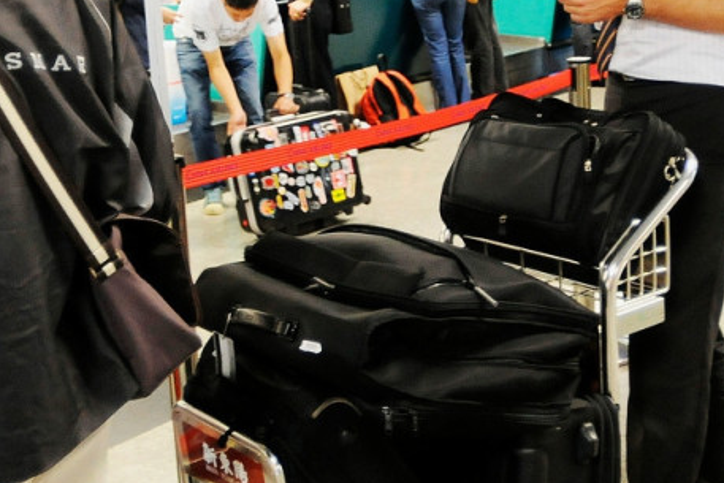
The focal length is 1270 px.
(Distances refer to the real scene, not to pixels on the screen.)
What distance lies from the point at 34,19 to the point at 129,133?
0.23 meters

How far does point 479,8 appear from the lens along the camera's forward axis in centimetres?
862

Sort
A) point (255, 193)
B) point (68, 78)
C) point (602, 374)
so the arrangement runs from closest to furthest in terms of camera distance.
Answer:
point (68, 78) → point (602, 374) → point (255, 193)

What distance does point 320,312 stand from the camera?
214 centimetres

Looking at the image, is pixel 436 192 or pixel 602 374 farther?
pixel 436 192

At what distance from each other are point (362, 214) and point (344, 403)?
4220 mm

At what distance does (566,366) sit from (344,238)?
19.5 inches

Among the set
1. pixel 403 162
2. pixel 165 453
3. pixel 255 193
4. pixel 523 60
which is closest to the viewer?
pixel 165 453

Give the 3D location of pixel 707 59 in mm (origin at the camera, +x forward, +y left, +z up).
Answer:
(2514, -684, 362)

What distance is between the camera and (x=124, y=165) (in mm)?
1605

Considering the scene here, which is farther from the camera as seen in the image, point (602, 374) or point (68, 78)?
point (602, 374)

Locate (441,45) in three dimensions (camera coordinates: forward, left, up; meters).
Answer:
(8.28, -0.52, 1.29)

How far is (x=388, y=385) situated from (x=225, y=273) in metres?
0.47

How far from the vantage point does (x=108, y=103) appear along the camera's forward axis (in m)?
1.62

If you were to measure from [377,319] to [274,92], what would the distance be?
561cm

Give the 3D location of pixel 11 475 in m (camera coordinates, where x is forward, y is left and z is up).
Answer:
(1.47, 0.40, -0.27)

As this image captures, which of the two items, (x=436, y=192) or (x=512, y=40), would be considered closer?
(x=436, y=192)

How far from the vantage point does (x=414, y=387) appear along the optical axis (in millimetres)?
2089

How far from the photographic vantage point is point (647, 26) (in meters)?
2.56

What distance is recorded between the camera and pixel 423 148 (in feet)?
25.4

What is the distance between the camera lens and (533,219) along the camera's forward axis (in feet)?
8.33

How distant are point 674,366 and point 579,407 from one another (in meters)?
0.48

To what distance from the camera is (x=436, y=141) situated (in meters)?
7.92
